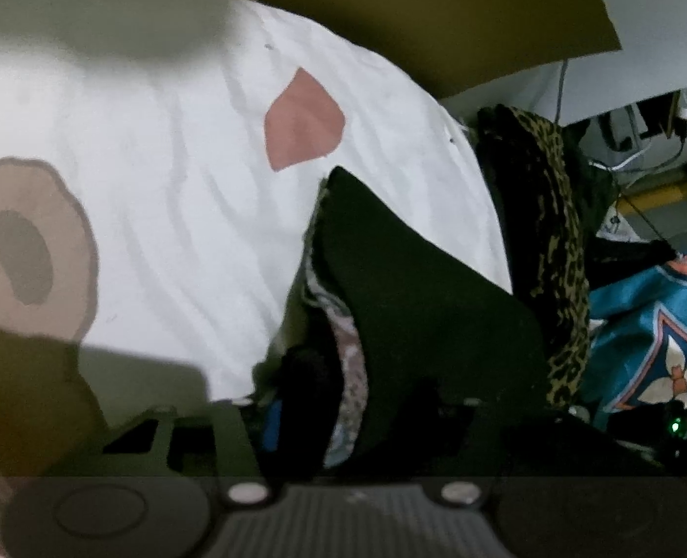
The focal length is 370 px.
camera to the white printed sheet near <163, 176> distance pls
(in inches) Around 5.1 in
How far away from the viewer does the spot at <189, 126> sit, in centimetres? Around 14.0 cm
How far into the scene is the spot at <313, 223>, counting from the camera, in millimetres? Around 180 mm
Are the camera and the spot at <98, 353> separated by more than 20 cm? No
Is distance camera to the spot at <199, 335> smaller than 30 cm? Yes
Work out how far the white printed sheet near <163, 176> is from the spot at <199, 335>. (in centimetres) Around 6.5 cm
